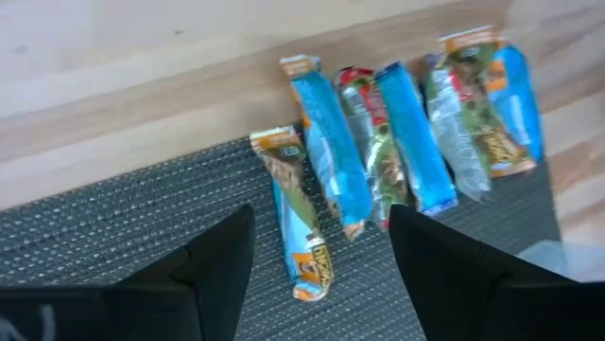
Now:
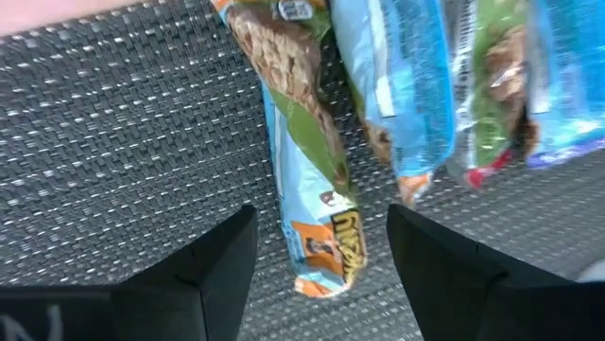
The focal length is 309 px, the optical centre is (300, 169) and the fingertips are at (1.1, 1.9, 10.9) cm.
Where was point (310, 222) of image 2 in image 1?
[301, 252]
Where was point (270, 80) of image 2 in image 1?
[281, 182]
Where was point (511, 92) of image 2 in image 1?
[398, 179]
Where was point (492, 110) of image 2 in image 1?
[388, 189]
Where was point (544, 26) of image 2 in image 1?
[407, 147]
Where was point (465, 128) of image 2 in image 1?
[377, 198]
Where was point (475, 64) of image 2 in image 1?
[377, 168]
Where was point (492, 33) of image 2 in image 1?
[382, 154]
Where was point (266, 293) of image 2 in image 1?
[275, 303]
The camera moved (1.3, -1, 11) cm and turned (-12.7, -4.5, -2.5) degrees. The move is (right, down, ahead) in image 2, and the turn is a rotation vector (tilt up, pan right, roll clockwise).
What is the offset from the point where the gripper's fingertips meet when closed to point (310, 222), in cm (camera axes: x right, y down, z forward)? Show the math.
Same point in image 1: (301, 252)
Lens distortion: small
Without the rotation = (301, 252) rotated by (12.7, 4.5, 2.5) degrees = (323, 182)
Parallax in y = 182 - 222 = -40 px
Pixels from centre = 182 - 169 = 13 px
Depth = (focal length * move down - pixels from centre * move ahead) / parallax = (309 * (-1) - 13 * 11) / (-40) = (-309 - 143) / (-40) = -452 / (-40) = 11.3 cm
Right of the camera = (x - centre x) * depth / focal length = (310 - 300) * 11.3 / 309 = 0.4 cm
Down from the camera = (y - centre y) * depth / focal length = (222 - 169) * 11.3 / 309 = 1.9 cm
Offset = (right, down, depth) - fingertips = (0.4, 1.9, 11.3) - (1.1, 1.9, 10.9) = (-0.7, 0.0, 0.4) cm
Would the fingertips close on that exact spot? yes
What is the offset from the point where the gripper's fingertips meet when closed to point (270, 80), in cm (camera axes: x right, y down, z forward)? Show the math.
Same point in image 1: (281, 182)
Lens distortion: small
Without the rotation = (281, 182) rotated by (12.7, 4.5, 2.5) degrees = (306, 113)
Parallax in x = 306 - 270 = 36 px
Pixels from centre = 306 - 300 = 6 px
Depth = (focal length * move right - pixels from centre * move ahead) / parallax = (309 * 1.3 - 6 * 11) / 36 = (401.7 - 66) / 36 = 335.7 / 36 = 9.3 cm
Right of the camera = (x - centre x) * depth / focal length = (270 - 300) * 9.3 / 309 = -0.9 cm
Down from the camera = (y - centre y) * depth / focal length = (80 - 169) * 9.3 / 309 = -2.7 cm
Offset = (right, down, depth) - fingertips = (-0.9, -2.7, 9.3) - (1.1, 1.9, 10.9) = (-2.0, -4.6, -1.6) cm
Would the fingertips close on that exact spot? no
